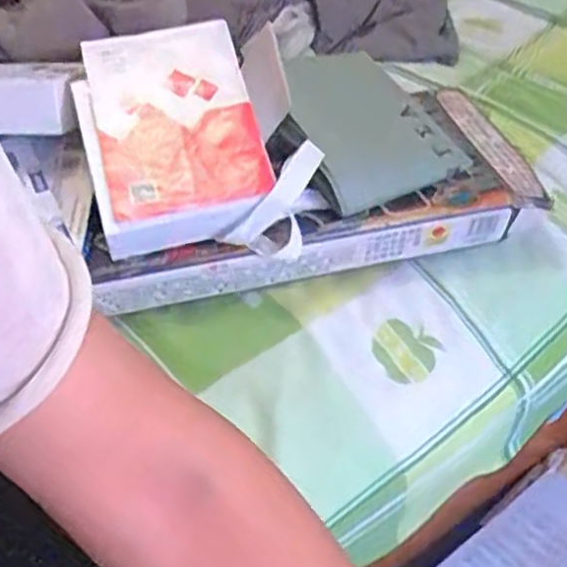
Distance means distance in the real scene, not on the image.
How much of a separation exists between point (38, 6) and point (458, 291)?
54.3 centimetres

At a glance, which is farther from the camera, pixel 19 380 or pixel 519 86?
pixel 519 86

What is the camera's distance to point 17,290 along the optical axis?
0.25 metres

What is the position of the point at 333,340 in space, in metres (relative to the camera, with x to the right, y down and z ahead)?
(0.046, 0.052, 0.683)

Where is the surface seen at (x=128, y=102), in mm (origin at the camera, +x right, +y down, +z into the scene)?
(-143, -166, 689)

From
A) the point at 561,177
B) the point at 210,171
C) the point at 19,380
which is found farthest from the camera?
the point at 561,177

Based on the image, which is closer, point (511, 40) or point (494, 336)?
point (494, 336)

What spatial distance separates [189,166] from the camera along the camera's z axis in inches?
25.86

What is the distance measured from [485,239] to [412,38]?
1.464 feet

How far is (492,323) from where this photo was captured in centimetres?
72.3

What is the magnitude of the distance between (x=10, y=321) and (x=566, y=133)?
788 mm

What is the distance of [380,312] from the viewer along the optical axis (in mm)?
704

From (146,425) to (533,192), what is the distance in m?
0.57

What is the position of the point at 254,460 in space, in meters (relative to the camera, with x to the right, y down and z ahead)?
(-0.013, 0.078, 0.325)

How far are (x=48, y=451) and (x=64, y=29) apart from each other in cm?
64.0

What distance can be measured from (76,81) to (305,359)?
33.7 cm

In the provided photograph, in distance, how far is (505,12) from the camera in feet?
3.46

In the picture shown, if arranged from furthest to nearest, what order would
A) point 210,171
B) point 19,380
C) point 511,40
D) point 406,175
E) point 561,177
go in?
point 511,40, point 561,177, point 406,175, point 210,171, point 19,380

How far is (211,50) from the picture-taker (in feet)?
2.35

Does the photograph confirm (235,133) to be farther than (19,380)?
Yes

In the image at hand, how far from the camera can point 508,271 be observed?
746 mm

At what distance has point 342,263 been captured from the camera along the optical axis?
71.4cm

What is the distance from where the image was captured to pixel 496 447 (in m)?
0.73
